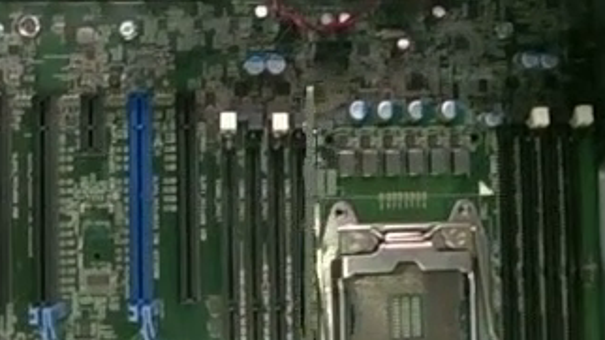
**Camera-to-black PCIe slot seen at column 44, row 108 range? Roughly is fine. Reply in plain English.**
The black PCIe slot seen at column 44, row 108 lies at roughly 32 centimeters from the camera.

